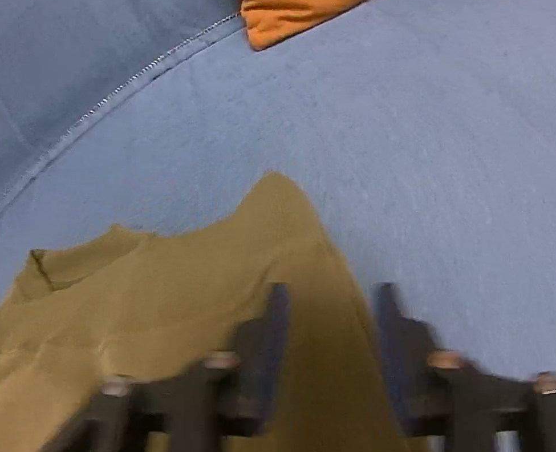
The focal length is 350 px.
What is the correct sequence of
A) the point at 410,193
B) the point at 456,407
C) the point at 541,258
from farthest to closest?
1. the point at 410,193
2. the point at 541,258
3. the point at 456,407

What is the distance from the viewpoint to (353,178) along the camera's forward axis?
0.27 m

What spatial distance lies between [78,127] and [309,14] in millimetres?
363

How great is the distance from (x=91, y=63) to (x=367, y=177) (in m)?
0.40

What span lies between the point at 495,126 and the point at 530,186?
0.210 ft

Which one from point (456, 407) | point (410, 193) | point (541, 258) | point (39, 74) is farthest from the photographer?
point (39, 74)

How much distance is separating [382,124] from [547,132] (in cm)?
14.5

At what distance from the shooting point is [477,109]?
248 mm

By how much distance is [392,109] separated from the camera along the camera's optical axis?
288 millimetres

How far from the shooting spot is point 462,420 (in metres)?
0.06

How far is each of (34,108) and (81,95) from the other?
0.08 meters

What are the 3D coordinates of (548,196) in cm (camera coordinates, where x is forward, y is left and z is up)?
(18.8, -18.5, 1.7)

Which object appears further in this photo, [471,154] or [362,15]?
[362,15]

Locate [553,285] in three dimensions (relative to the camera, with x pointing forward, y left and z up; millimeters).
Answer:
(162, -164, -41)

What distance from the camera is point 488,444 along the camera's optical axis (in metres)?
0.05

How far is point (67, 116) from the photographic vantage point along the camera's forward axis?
16.90 inches

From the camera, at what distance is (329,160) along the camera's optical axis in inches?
11.33

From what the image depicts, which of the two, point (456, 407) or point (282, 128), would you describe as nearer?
point (456, 407)

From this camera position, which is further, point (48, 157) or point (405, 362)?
point (48, 157)

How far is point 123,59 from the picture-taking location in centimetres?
40.7

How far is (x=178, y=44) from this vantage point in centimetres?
42.1

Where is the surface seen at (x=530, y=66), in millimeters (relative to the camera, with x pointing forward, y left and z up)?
(250, -244, 154)

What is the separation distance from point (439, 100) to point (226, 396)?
0.946ft
